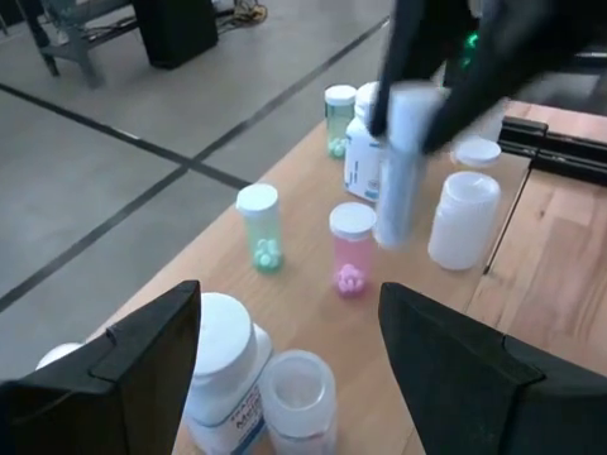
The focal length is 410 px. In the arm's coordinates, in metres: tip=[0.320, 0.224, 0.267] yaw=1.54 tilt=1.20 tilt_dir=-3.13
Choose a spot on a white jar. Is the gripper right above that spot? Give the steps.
White jar: at (234, 351)
Spot straight below the gripper: (313, 441)
Error right in the picture: about -0.028 m
Error up in the picture: about 0.019 m
Picture right, in the arm's axes = (cos(yaw), sin(yaw)) = (cos(1.54), sin(1.54)) = (0.031, 1.000)
Picture up, in the arm's axes = (-sin(yaw), cos(yaw)) = (-1.000, 0.031)
Move = error right * picture right + error up * picture up = -0.028 * (0.031, 1.000) + 0.019 * (-1.000, 0.031) = (-0.020, -0.027) m
Goal = tip + move = (0.320, 0.224) + (-0.020, -0.027) = (0.300, 0.197) m
Length of the move = sqrt((-0.020)^2 + (-0.027)^2) = 0.034 m
Lined up (within 0.02 m)? 0.034 >= 0.02, so no
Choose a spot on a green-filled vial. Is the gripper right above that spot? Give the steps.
Green-filled vial: at (256, 201)
Spot straight below the gripper: (313, 441)
Error right in the picture: about -0.022 m
Error up in the picture: about 0.138 m
Picture right, in the arm's axes = (cos(yaw), sin(yaw)) = (cos(1.54), sin(1.54)) = (0.031, 1.000)
Picture up, in the arm's axes = (-sin(yaw), cos(yaw)) = (-1.000, 0.031)
Move = error right * picture right + error up * picture up = -0.022 * (0.031, 1.000) + 0.138 * (-1.000, 0.031) = (-0.139, -0.018) m
Goal = tip + move = (0.320, 0.224) + (-0.139, -0.018) = (0.181, 0.206) m
Length of the move = sqrt((-0.139)^2 + (-0.018)^2) = 0.140 m
Lined up (within 0.02 m)? 0.140 >= 0.02, so no
